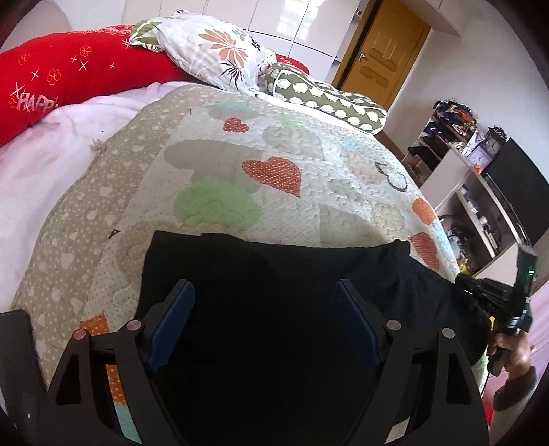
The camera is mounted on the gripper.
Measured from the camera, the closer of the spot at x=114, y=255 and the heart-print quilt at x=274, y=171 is the spot at x=114, y=255.
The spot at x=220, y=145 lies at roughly 312 mm from the camera.
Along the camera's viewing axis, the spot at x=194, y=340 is 134 mm out.
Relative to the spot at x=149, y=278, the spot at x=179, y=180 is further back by 103 mm.
